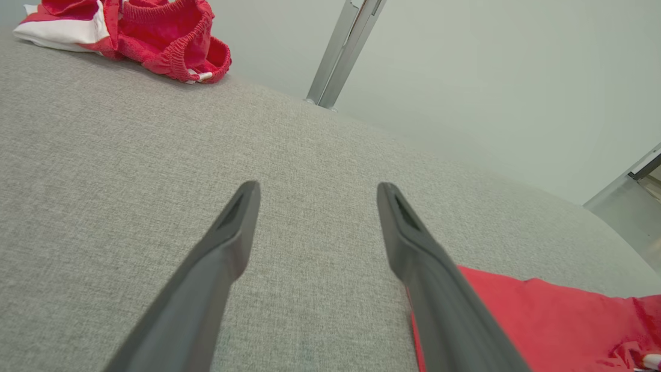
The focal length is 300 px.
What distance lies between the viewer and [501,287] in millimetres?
259

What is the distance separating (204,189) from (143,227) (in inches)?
1.98

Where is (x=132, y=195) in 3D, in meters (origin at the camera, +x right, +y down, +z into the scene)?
(-0.130, 0.007, 0.182)

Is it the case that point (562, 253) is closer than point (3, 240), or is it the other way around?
point (3, 240)

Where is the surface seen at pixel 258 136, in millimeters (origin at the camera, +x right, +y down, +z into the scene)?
(-70, -49, 283)

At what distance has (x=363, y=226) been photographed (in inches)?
9.94

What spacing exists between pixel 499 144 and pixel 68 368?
960 millimetres

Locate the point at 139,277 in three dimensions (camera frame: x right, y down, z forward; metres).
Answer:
(-0.104, 0.050, 0.153)

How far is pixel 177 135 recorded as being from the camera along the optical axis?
23.7 cm

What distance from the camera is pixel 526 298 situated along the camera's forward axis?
26.4cm

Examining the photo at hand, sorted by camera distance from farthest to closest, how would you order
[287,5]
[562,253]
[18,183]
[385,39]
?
[385,39] > [287,5] > [562,253] > [18,183]

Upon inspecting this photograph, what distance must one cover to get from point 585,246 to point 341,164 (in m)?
0.392

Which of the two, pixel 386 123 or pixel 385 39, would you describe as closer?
pixel 385 39

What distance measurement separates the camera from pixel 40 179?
0.164 metres

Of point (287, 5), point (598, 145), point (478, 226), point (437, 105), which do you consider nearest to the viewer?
point (478, 226)

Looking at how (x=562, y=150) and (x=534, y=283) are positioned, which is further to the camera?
(x=562, y=150)

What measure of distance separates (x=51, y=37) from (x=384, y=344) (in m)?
0.396

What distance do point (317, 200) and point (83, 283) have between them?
0.543ft

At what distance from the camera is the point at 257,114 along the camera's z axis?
12.38 inches

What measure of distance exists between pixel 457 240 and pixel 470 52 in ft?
1.829

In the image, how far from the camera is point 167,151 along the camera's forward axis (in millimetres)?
220

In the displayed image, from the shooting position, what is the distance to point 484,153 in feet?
2.848

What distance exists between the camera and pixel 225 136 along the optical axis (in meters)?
0.261
